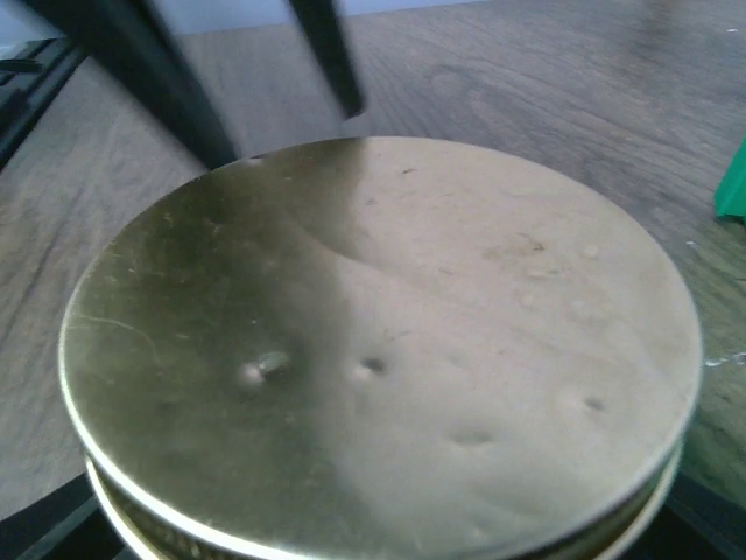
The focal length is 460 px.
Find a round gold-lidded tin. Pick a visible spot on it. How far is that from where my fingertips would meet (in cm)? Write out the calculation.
Where the fingertips would meet: at (378, 444), depth ≈ 9.5 cm
Round gold-lidded tin: at (387, 349), depth ≈ 5.5 cm
Forward = object depth - fingertip depth = 5.5 - 9.5 = -4.0 cm
Right of the fingertips ≈ 0.0 cm
Down from the fingertips ≈ -2.6 cm
Straight-line distance = √(forward² + right² + down²) = √((-4.0)² + 0.0² + (-2.6)²) = 4.8 cm
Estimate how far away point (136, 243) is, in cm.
7.1
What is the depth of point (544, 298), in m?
0.060
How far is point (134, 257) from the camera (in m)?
0.068
